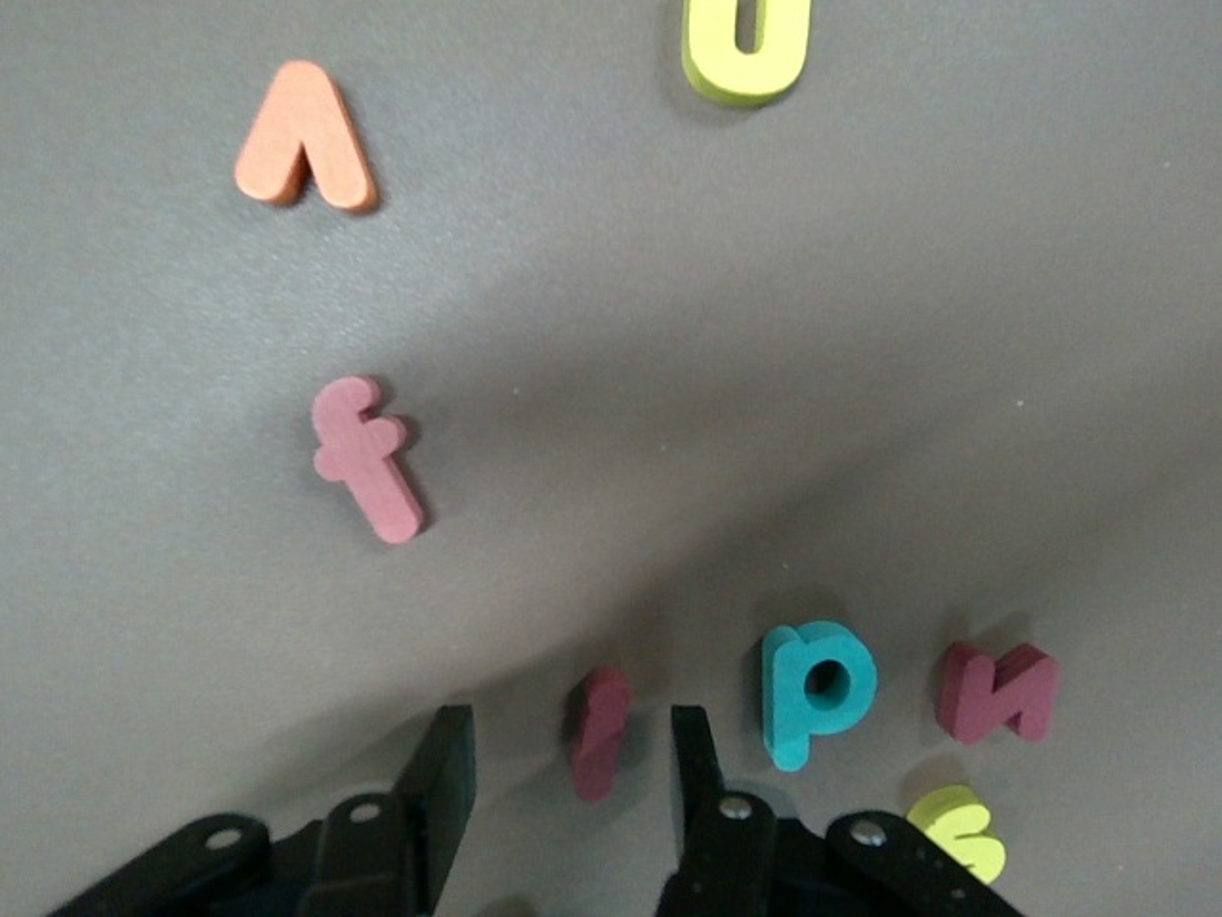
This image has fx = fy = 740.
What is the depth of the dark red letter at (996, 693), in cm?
17.1
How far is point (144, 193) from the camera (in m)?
0.13
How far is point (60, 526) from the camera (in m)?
0.14
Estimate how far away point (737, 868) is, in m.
0.10
